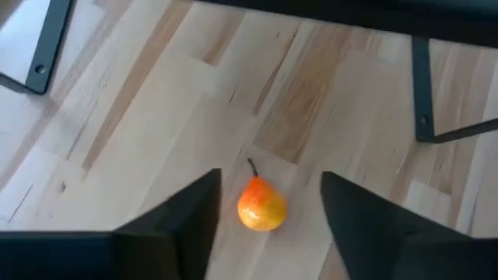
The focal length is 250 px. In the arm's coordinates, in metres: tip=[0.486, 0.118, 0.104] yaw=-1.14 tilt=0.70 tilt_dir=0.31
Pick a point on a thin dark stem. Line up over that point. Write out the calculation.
Thin dark stem: at (253, 167)
Spot straight below the gripper: (258, 202)
Offset right in the image ≈ -0.001 m
Offset up in the image ≈ 0.027 m
Image right, in the arm's axes = (cos(yaw), sin(yaw)) = (cos(-1.14), sin(-1.14)) = (0.418, -0.909)
Image up, in the arm's axes = (-sin(yaw), cos(yaw)) = (0.909, 0.418)
Move = offset right × image right + offset up × image up = -0.001 × (0.418, -0.909) + 0.027 × (0.909, 0.418) = (0.024, 0.012) m
Target = tip + move = (0.486, 0.118) + (0.024, 0.012) = (0.510, 0.130) m
Length of the move = √(0.024² + 0.012²) = 0.027 m
Already lined up (within 0.02 m)? 0.027 ≥ 0.02, so no
